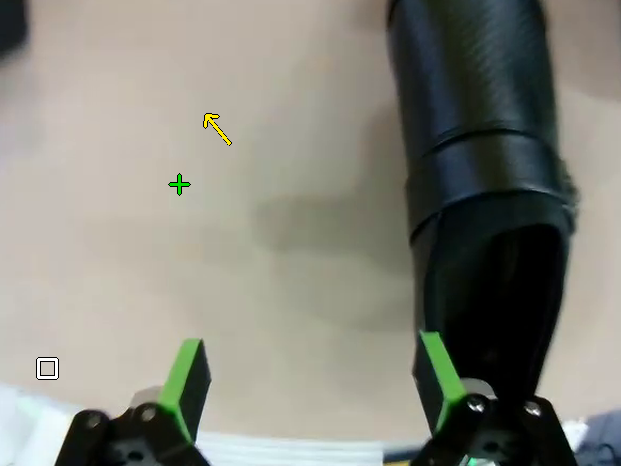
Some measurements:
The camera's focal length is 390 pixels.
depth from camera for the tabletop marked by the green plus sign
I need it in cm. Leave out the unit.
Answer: 23.1
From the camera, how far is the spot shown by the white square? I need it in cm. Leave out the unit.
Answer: 33.0
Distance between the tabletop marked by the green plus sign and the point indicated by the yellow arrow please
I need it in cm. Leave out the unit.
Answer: 4.7
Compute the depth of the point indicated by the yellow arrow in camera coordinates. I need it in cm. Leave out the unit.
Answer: 21.2
